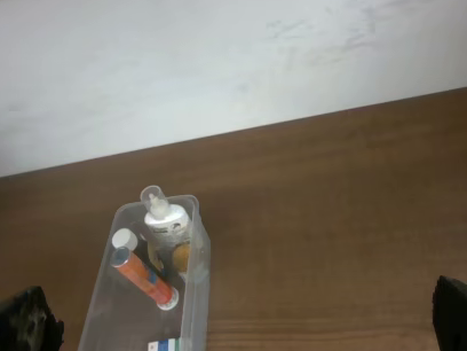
Operator: How far is the fingertip position from the white bottle located at (x=166, y=217)? (in millimeters) Digits only.
Robot: 441
